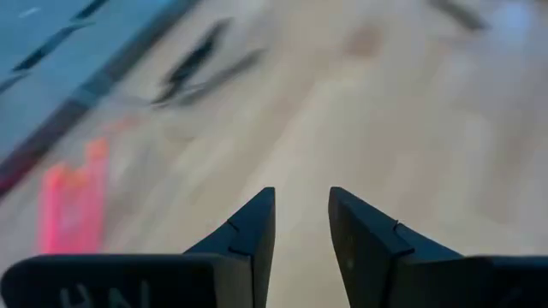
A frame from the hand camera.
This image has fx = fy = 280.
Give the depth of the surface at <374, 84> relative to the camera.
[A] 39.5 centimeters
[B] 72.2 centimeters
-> [A] 39.5 centimeters
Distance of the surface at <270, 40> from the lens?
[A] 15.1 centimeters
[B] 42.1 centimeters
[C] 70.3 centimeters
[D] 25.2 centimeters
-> [B] 42.1 centimeters
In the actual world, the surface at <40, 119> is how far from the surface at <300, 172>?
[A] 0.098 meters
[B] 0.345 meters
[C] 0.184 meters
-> [B] 0.345 meters
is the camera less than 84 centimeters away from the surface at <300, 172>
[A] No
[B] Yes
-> [B] Yes
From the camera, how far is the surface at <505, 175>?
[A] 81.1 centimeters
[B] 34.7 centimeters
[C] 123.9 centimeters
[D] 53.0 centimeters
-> [B] 34.7 centimeters
